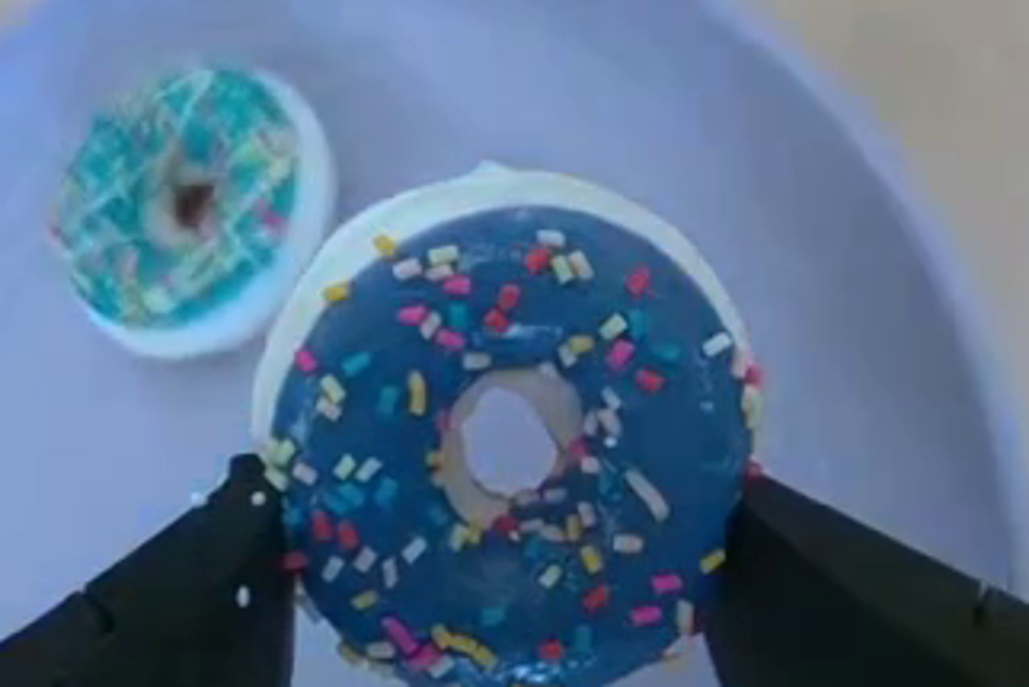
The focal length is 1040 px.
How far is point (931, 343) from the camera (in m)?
0.12
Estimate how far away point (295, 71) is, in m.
0.16
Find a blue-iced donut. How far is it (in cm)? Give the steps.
Location: (538, 295)
Endpoints: (264, 368), (734, 504)
Size in the image = sqrt((734 - 264)**2 + (504 - 368)**2) = 489 px
Actual size ~ 4.4 cm
Distance = focal length * actual size / size in the image = 1040 * 4.4 / 489 = 9.4 cm
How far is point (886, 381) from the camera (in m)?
0.12
